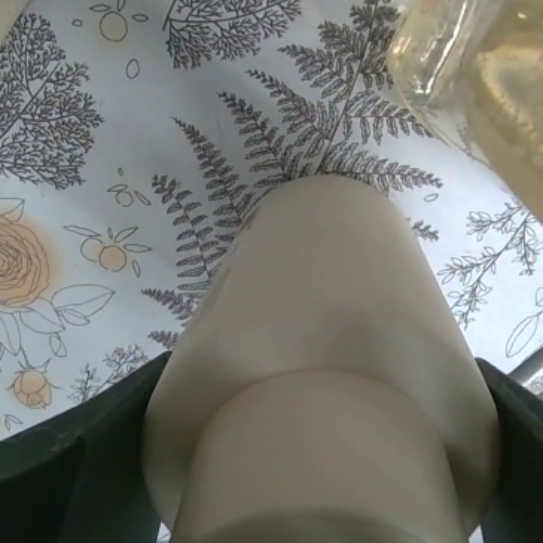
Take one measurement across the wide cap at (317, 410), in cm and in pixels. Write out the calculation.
Physical size: about 6.5 cm
Edge pixels: (146, 410), (496, 410)
Size in pixels = 496 - 146 = 350 px
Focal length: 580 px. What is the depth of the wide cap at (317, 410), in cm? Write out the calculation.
Distance = focal length * physical size / size in pixels = 580 * 6.5 / 350 = 10.8 cm
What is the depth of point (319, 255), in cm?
12.6
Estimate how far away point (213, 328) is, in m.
0.105
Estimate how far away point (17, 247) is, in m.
0.217
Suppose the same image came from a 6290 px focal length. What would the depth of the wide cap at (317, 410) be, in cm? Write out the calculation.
Distance = focal length * physical size / size in pixels = 6290 * 6.5 / 350 = 116.8 cm
